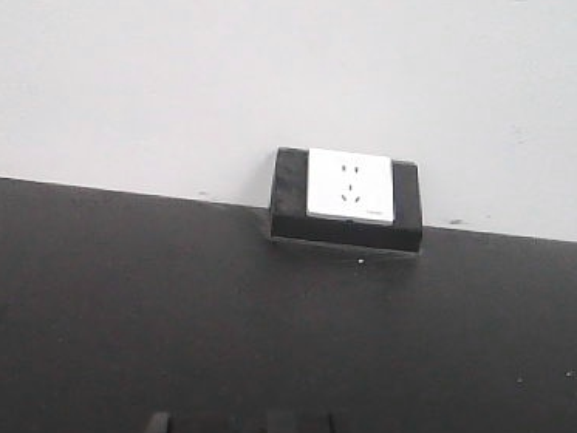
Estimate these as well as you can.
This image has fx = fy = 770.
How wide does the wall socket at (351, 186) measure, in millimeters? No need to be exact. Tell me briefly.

About 88 mm across.

